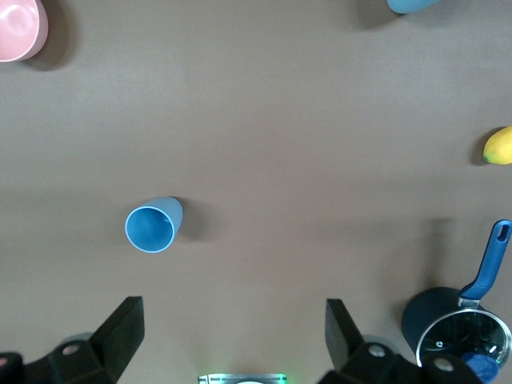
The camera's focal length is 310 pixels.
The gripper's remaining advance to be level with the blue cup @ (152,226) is 15.3 inches.
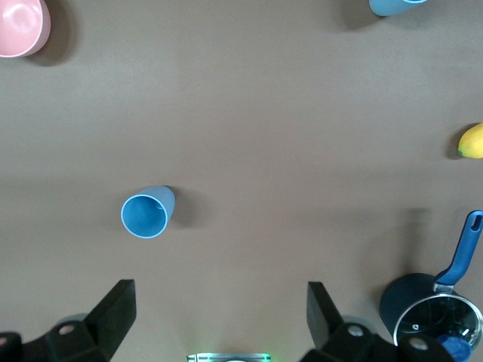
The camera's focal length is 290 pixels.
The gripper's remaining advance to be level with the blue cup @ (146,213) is 15.3 inches.
